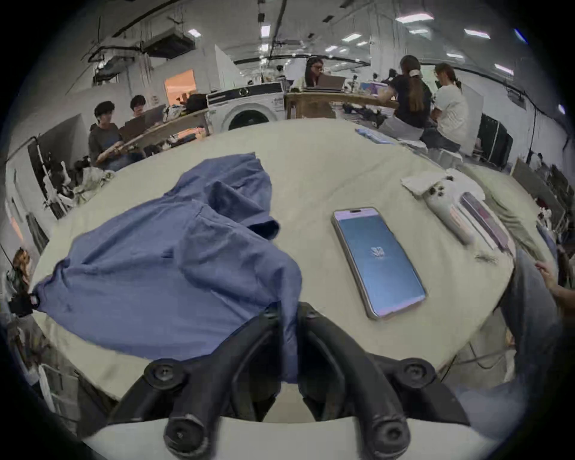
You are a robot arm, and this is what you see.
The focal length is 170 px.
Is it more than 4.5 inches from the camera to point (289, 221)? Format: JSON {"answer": true}
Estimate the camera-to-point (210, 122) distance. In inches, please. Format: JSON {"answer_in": 43.7}
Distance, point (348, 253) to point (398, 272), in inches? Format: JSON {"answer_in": 2.4}
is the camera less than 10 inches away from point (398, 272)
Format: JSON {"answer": true}
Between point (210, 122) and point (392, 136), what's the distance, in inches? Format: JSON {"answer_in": 58.7}
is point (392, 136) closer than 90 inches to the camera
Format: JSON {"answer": true}
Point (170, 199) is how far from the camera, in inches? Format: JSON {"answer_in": 10.1}
